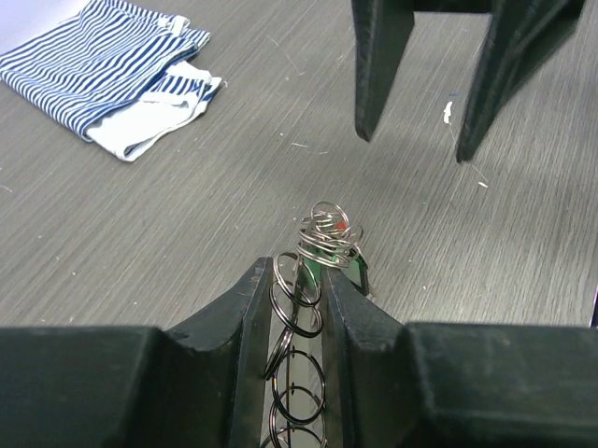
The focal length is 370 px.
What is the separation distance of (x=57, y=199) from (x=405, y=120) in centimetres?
35.7

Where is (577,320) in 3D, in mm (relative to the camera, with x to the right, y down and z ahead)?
(191, 65, 248)

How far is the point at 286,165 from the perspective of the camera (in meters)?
0.350

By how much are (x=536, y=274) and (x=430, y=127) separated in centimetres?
16.4

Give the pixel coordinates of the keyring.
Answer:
(297, 317)

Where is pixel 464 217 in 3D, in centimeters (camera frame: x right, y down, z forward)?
(13.5, -0.6, 29.9)

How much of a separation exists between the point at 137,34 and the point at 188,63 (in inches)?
4.28

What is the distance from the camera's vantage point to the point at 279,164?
352 mm

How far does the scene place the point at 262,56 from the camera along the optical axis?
0.445 meters

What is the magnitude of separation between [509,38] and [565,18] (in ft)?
0.169

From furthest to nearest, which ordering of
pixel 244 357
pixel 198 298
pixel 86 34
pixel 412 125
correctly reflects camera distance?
1. pixel 86 34
2. pixel 412 125
3. pixel 198 298
4. pixel 244 357

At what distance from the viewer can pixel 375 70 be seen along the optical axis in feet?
0.497

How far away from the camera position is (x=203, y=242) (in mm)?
317

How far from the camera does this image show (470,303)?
26.2 centimetres

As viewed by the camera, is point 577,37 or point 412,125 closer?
point 412,125

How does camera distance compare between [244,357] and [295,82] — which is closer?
[244,357]

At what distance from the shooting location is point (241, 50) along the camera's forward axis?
0.456m

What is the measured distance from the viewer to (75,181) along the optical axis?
374 millimetres
